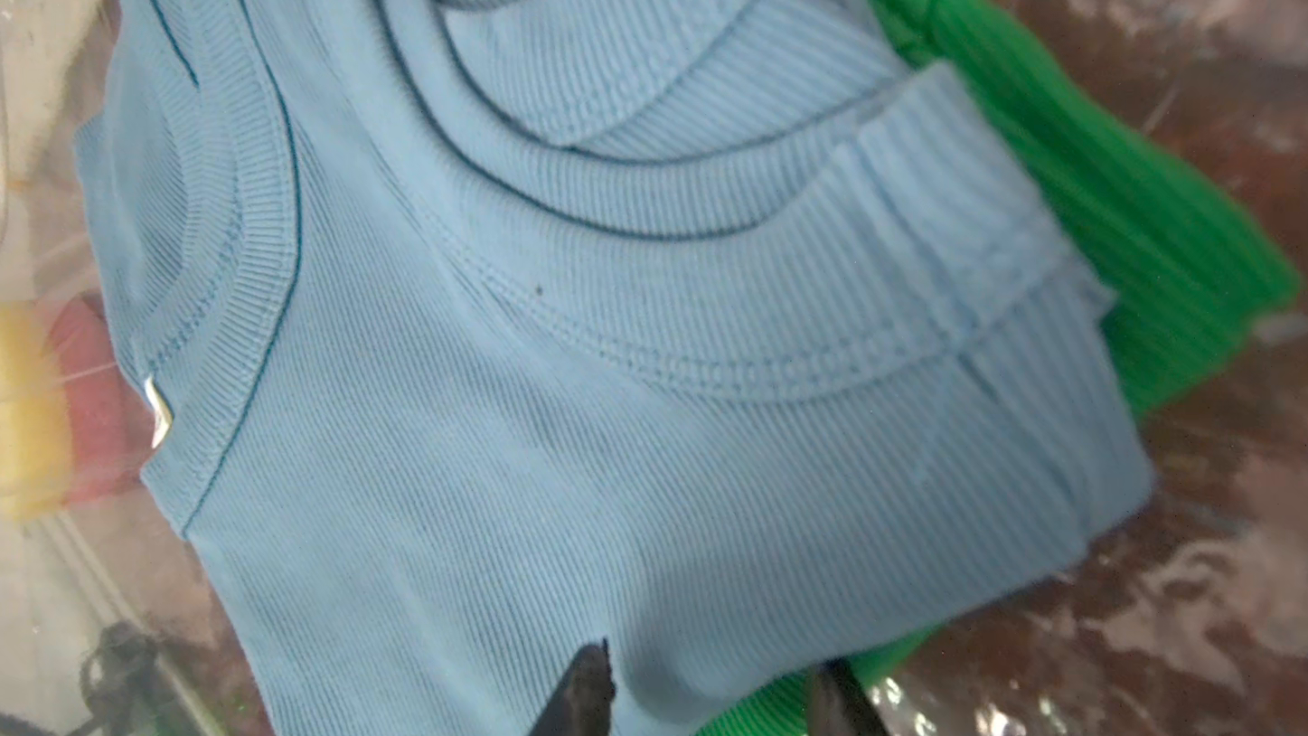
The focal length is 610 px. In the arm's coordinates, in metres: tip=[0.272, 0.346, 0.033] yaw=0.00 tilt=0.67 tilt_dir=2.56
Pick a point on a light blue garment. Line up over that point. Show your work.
Light blue garment: pixel (604, 303)
Where the gripper would land: (705, 671)
Gap right in the picture: about -0.013 m
Gap up in the picture: about 0.054 m
Picture right, in the arm's axes = (cos(yaw), sin(yaw)) = (cos(0.00), sin(0.00)) = (1.000, 0.000)
Picture up, in the arm's axes = (-sin(yaw), cos(yaw)) = (0.000, 1.000)
Move = gap right * picture right + gap up * picture up = -0.013 * (1.000, 0.000) + 0.054 * (0.000, 1.000) = (-0.013, 0.054) m
Target = tip + move = (0.272, 0.346) + (-0.013, 0.054) = (0.259, 0.400) m
Length of the move = sqrt((-0.013)^2 + 0.054^2) = 0.056 m
Lined up before the move (within 0.02 m)? 0.056 >= 0.02, so no
